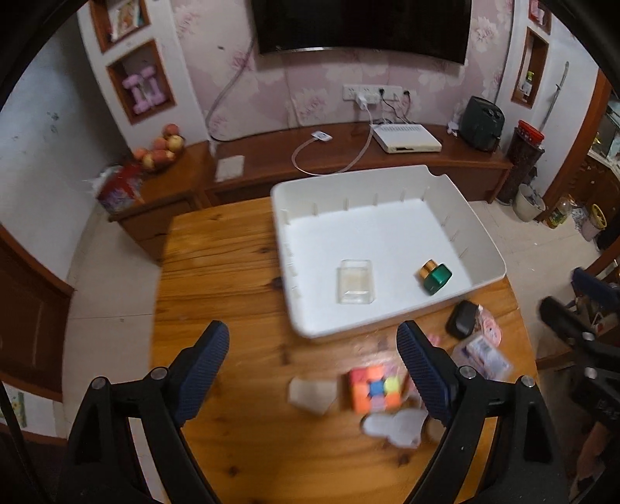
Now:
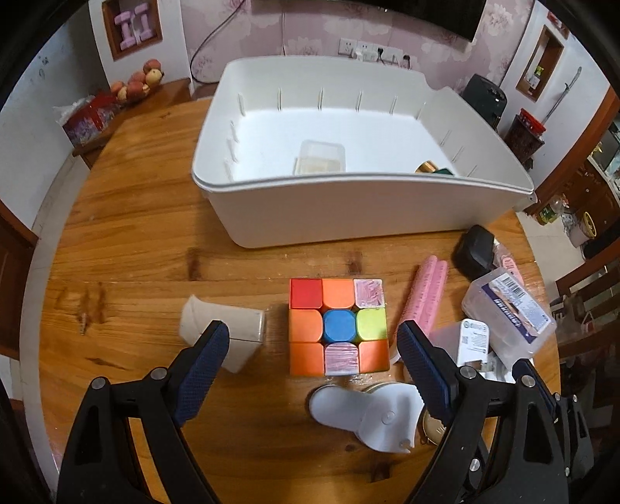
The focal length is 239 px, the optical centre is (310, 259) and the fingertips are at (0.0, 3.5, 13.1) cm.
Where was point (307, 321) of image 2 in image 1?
[361, 388]
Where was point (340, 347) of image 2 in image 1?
[377, 398]
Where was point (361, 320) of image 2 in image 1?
[386, 384]
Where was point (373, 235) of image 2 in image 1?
[393, 324]
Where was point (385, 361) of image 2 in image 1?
[399, 402]
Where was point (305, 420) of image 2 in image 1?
[358, 434]
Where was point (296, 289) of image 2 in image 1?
[354, 374]
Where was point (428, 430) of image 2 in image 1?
[430, 434]
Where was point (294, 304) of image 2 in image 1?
[354, 381]
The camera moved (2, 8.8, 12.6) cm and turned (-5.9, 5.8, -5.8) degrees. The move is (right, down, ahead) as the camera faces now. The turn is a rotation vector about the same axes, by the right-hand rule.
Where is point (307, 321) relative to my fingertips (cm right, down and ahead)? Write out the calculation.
Match in image 1: (361, 388)
Lens distortion: too large to triangulate
Depth ≈ 12.0 cm
Right of the camera = (x - centre x) · depth / focal length = (307 - 310) · 12.0 / 239 = -0.2 cm
Down from the camera = (y - centre y) · depth / focal length = (321 - 259) · 12.0 / 239 = 3.1 cm
Offset = (right, down, depth) - fingertips = (-0.2, 3.1, 12.0) - (0.0, 3.5, 13.1) = (-0.2, -0.4, -1.1) cm
Would the fingertips close on that exact spot? yes
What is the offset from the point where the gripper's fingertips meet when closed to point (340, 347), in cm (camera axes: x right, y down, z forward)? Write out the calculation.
Match in image 1: (377, 398)
Lens distortion: too large to triangulate
Depth ≈ 11.5 cm
Right of the camera ≈ 1.5 cm
Down from the camera ≈ 4.5 cm
Offset = (right, down, depth) - fingertips = (1.5, 4.5, 11.5) - (0.0, 3.5, 13.1) = (1.5, 1.0, -1.6) cm
Would the fingertips close on that exact spot? yes
